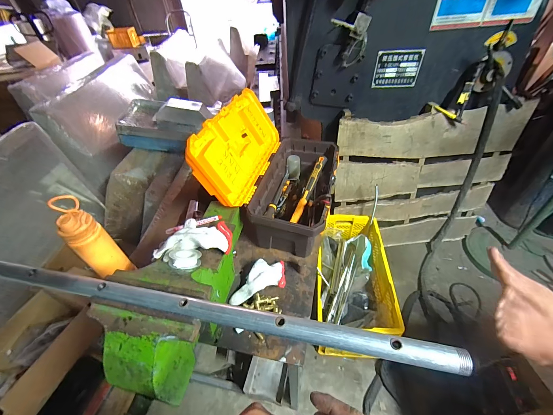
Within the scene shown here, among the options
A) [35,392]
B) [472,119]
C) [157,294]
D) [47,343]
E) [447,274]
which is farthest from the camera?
[447,274]

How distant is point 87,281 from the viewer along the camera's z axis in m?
0.45

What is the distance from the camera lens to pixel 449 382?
114.1 cm

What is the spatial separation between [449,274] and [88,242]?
1.84 m

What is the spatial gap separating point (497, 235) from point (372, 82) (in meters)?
1.38

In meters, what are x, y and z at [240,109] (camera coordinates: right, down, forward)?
(-0.117, -0.314, 0.823)

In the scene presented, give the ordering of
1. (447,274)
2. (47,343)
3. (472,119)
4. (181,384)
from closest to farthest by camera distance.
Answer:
(181,384), (47,343), (472,119), (447,274)

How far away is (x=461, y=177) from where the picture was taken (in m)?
1.41

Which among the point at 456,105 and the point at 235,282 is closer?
the point at 235,282

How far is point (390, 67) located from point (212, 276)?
45.56 inches

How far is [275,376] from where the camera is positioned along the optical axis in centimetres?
114.8

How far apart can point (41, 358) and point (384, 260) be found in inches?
59.34

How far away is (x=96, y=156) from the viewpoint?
1.83 meters

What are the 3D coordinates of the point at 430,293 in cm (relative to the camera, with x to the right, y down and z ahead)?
(91.3, 51.0, 151.1)

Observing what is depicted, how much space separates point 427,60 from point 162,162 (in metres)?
1.48

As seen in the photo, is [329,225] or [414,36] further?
[329,225]

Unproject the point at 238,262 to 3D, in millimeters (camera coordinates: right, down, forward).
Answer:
(-112, 162, 753)

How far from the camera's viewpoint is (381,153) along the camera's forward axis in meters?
1.33

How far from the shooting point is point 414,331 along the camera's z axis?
1.38m

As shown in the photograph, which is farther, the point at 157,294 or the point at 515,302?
the point at 515,302

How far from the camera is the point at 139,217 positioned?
155.6cm

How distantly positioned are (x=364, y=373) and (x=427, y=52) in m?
1.48

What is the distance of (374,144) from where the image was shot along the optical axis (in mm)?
1295
